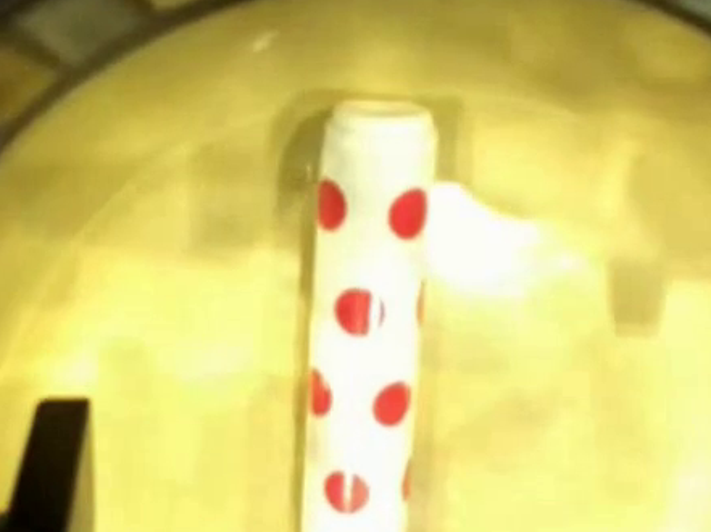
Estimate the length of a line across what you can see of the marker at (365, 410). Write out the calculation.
True span ≈ 1.8 cm
Edge pixels: (306, 406), (415, 414)
Apparent span = √((415 - 306)² + (414 - 406)²) = 109 px
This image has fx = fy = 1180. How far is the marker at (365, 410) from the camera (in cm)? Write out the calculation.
Distance = focal length × true span / apparent span = 1180 × 1.8 / 109 = 19.5 cm
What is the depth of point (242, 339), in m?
0.20
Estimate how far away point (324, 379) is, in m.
0.19
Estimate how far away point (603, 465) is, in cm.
20.2
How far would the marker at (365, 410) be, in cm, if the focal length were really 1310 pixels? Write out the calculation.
Distance = focal length × true span / apparent span = 1310 × 1.8 / 109 = 21.6 cm
